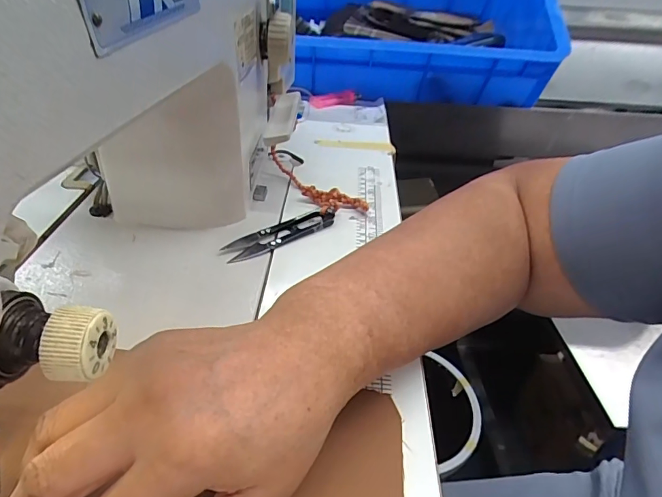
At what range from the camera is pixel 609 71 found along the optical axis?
851mm

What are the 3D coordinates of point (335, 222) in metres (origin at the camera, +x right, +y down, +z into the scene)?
(0.004, -0.022, 0.388)

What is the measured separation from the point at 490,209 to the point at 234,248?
0.191 metres

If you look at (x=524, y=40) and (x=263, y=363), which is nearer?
(x=263, y=363)

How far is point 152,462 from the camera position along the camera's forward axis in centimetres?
15.8

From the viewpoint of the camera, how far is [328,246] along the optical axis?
1.217 feet

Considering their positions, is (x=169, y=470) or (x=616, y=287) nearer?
(x=169, y=470)

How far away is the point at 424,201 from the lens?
104.5 centimetres

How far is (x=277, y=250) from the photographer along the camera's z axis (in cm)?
35.4

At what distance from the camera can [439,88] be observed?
2.108ft

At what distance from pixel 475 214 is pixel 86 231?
299 mm

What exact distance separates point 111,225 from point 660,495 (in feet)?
1.285

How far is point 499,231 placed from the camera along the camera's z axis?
0.293m

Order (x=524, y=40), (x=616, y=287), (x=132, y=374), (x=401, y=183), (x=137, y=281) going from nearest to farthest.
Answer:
(x=132, y=374)
(x=616, y=287)
(x=137, y=281)
(x=524, y=40)
(x=401, y=183)

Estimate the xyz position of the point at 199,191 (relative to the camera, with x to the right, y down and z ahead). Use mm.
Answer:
(-106, -46, 354)

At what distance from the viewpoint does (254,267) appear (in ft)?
1.116

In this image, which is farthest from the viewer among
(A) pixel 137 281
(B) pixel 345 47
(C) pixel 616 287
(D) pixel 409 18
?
(D) pixel 409 18

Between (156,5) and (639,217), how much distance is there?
268 mm

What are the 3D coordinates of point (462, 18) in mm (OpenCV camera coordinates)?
(241, -420, 823)

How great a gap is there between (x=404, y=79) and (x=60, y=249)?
19.22 inches

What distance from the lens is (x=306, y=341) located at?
0.684 ft

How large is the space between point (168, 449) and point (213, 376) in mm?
34

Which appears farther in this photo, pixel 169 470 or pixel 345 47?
pixel 345 47
